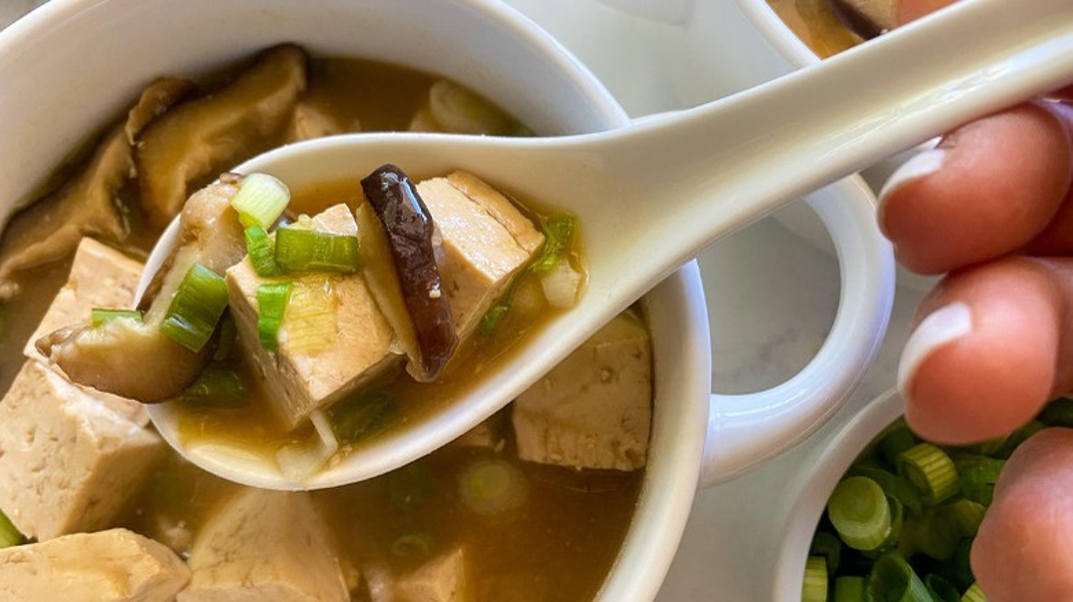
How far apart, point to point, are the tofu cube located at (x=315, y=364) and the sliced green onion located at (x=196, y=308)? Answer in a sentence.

It's about 22 millimetres.

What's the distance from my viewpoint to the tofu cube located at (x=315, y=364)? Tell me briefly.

Around 212 millimetres.

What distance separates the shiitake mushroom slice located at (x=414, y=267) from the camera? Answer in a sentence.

It's roughly 207 millimetres from the lens.

